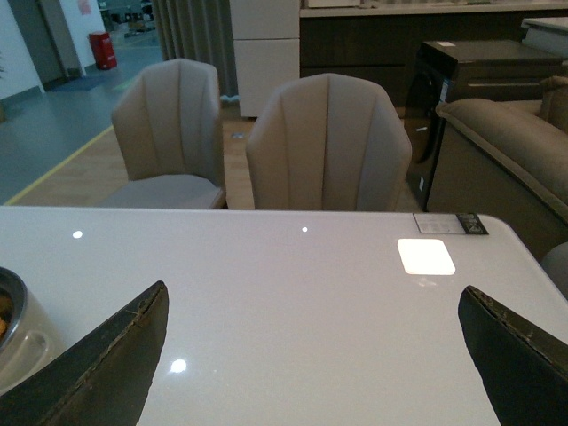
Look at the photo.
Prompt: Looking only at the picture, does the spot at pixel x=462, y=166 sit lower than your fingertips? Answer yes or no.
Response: No.

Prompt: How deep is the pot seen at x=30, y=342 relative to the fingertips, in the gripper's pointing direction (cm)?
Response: Approx. 17.5cm.

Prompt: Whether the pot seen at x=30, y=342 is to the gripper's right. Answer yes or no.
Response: No.

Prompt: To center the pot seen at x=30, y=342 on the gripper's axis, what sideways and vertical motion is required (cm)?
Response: 27.5cm to the left, 22.8cm down.

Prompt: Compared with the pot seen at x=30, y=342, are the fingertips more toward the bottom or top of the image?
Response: Top.

